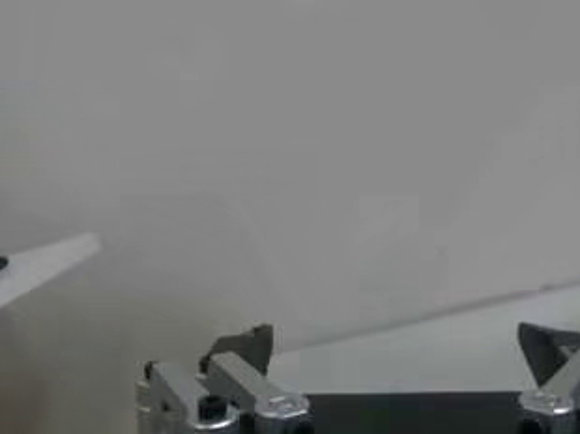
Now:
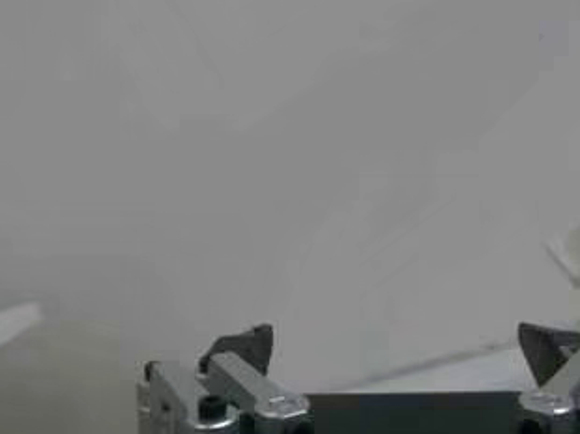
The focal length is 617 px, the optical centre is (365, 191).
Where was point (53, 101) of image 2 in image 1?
[106, 32]
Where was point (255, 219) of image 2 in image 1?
[308, 153]
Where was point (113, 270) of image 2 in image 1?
[167, 202]
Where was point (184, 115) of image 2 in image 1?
[236, 45]
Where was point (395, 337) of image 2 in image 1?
[448, 274]
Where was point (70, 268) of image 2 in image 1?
[125, 200]
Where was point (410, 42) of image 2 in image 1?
out of view
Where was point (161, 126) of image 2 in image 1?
[214, 57]
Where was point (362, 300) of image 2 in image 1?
[415, 236]
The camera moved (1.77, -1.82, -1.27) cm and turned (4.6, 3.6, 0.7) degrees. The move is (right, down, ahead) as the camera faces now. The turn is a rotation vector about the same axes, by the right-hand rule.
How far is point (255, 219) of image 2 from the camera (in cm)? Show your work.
In image 1: (308, 153)
Lens distortion: small
Without the rotation = (308, 153) rotated by (-4.6, -3.6, -0.7) degrees = (269, 203)
Parallax in y = 203 - 219 = -16 px
Pixels from centre = 203 - 191 = 12 px
Depth = (focal length * move down - pixels from centre * move ahead) / parallax = (617 * (-1.82) - 12 * (-1.27)) / (-16) = (-1122.94 - (-15.24)) / (-16) = -1107.7 / (-16) = 69.2 cm
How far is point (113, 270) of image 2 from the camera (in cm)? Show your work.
In image 1: (167, 202)
Lens distortion: small
Without the rotation = (167, 202) rotated by (-4.6, -3.6, -0.7) degrees = (123, 255)
Parallax in y = 255 - 270 = -15 px
Pixels from centre = 255 - 191 = 64 px
Depth = (focal length * move down - pixels from centre * move ahead) / parallax = (617 * (-1.82) - 64 * (-1.27)) / (-15) = (-1122.94 - (-81.28)) / (-15) = -1041.66 / (-15) = 69.4 cm
